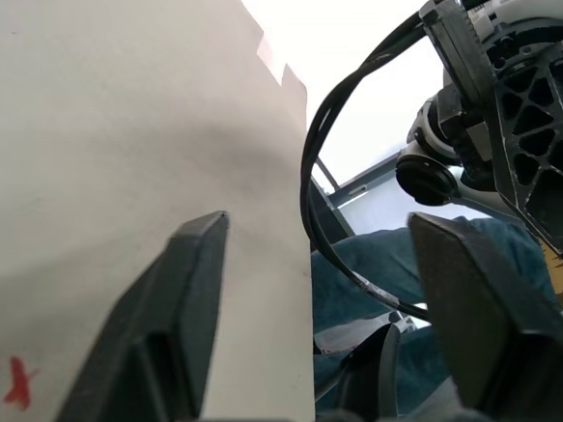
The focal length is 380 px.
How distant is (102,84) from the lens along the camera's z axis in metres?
0.228

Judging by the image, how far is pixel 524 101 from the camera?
4.53 inches

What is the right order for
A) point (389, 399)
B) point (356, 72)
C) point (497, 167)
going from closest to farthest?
point (497, 167) < point (356, 72) < point (389, 399)

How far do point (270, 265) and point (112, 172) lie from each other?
0.135 metres

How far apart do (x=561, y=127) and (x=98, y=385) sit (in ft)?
0.406

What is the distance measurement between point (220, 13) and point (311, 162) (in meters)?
0.368

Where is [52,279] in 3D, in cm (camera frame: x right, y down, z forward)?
(-8.7, 2.6, 14.6)

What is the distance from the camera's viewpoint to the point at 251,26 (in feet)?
1.898

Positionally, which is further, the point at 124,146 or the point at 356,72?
the point at 124,146

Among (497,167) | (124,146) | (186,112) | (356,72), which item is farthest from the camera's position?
(186,112)

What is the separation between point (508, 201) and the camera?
0.334 feet

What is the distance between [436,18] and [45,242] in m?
0.167

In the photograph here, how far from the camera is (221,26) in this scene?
18.47 inches

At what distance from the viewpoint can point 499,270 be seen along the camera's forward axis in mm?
70

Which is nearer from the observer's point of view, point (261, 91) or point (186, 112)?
point (186, 112)

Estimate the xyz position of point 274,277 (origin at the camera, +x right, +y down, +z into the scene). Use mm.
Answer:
(-5, 50, 286)

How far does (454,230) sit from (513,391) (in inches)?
1.29

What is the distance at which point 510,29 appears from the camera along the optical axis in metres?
0.132

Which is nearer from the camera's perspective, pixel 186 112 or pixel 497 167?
pixel 497 167

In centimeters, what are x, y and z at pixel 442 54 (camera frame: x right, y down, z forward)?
(5.8, -5.6, 13.5)

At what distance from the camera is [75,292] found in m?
0.152

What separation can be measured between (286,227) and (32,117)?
215 millimetres

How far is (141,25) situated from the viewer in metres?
0.303
